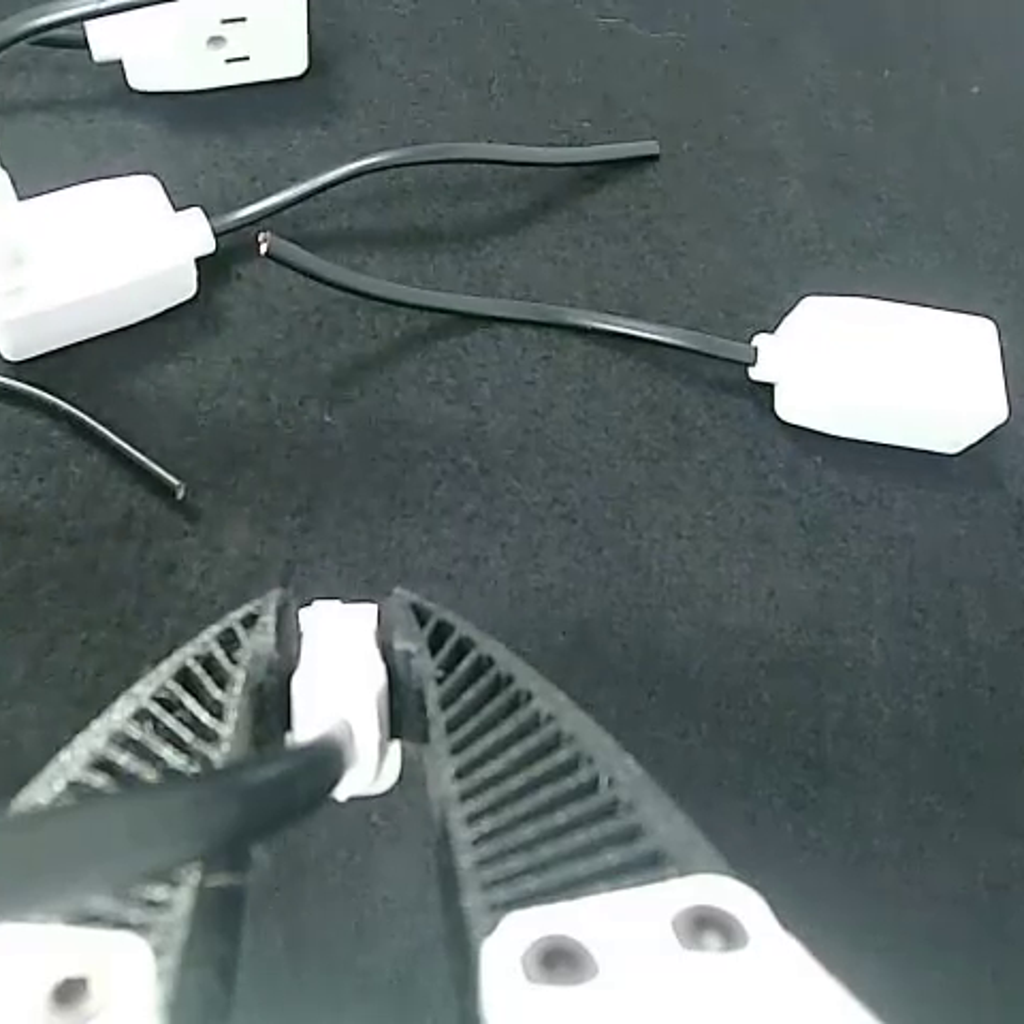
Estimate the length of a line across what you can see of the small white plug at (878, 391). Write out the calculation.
True span ≈ 3.2 cm
Edges: (871, 440), (893, 303)
Span in pixels = sqrt((893 - 871)^2 + (440 - 303)^2) = 139 px
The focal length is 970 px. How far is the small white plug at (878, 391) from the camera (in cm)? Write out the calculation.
Depth = focal length * true span / span in pixels = 970 * 3.2 / 139 = 22.3 cm
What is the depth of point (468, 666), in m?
0.115
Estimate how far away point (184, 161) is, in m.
0.254
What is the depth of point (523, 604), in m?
0.213
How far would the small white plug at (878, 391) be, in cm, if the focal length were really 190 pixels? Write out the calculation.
Depth = focal length * true span / span in pixels = 190 * 3.2 / 139 = 4.4 cm
